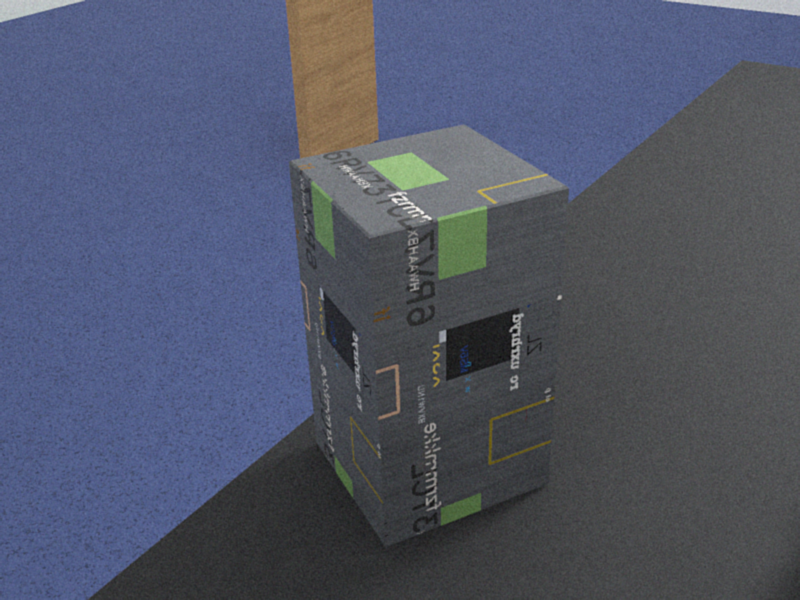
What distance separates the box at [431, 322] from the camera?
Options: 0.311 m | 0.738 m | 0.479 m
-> 0.311 m
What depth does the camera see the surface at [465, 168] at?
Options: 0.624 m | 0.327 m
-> 0.327 m
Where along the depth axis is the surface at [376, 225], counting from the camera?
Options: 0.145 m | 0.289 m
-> 0.289 m
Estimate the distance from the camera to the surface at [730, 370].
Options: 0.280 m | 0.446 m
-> 0.446 m
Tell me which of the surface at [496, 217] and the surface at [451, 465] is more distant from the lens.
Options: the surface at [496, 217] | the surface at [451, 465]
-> the surface at [451, 465]
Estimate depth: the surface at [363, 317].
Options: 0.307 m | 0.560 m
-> 0.307 m
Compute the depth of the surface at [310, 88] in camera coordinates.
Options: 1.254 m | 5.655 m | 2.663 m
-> 2.663 m
